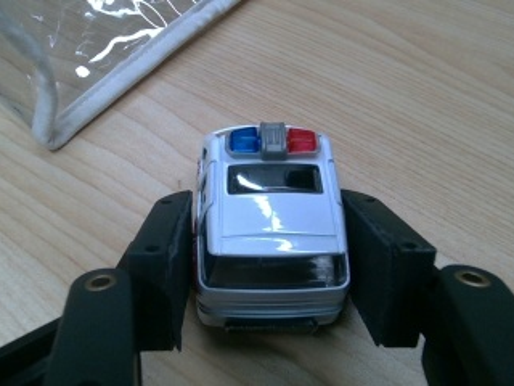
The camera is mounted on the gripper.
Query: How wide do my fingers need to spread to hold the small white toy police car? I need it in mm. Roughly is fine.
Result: 34mm.
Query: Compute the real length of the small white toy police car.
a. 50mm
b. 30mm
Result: a
